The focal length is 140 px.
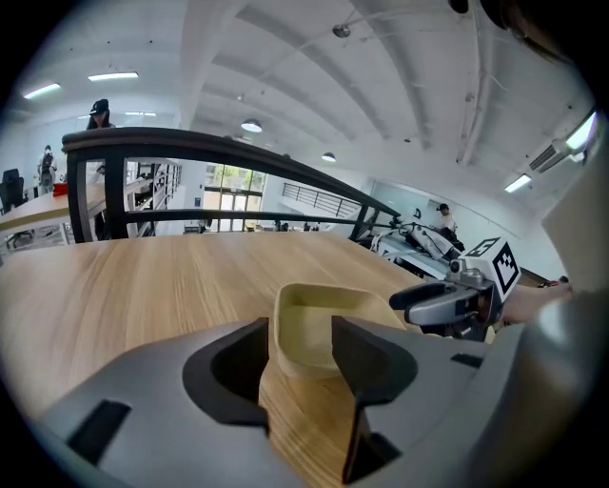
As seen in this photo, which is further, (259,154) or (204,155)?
(259,154)

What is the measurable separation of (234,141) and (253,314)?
47.6cm

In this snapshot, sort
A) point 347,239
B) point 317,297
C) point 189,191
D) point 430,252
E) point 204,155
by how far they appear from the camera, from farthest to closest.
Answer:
point 189,191 → point 430,252 → point 347,239 → point 204,155 → point 317,297

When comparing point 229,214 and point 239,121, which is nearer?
point 229,214

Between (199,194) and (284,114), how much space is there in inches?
206.19

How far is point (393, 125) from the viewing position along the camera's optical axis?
10.507 feet

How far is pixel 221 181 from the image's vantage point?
21.074 ft

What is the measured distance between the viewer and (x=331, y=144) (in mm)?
5703

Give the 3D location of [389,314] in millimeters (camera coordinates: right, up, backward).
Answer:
(118, -95, -171)

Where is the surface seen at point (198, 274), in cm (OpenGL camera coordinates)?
(-17.9, -4.8, -21.1)

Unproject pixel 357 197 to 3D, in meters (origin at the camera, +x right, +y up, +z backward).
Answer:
(0.389, 0.348, -0.985)

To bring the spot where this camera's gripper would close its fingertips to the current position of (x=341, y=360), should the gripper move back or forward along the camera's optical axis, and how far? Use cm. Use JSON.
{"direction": "back", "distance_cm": 3.3}

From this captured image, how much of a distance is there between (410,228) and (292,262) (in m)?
1.00

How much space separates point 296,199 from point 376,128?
4.86 m

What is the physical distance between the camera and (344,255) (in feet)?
1.52

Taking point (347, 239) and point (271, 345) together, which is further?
point (347, 239)

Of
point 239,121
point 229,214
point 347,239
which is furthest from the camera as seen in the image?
point 239,121

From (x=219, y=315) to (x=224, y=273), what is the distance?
9.3 centimetres

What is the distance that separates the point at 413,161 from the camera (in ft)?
12.68

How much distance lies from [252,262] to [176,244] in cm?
18.5

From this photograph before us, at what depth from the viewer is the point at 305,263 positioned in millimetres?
349

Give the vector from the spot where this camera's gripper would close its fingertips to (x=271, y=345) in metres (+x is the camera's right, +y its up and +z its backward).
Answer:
(-0.045, -0.061, -0.033)

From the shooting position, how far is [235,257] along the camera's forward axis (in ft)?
0.94

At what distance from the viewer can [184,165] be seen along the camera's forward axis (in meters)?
4.83

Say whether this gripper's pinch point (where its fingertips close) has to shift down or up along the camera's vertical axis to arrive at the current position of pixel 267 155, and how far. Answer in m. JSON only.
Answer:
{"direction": "up", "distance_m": 0.368}

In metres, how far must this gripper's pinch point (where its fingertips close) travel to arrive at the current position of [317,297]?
0.10

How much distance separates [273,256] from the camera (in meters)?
0.34
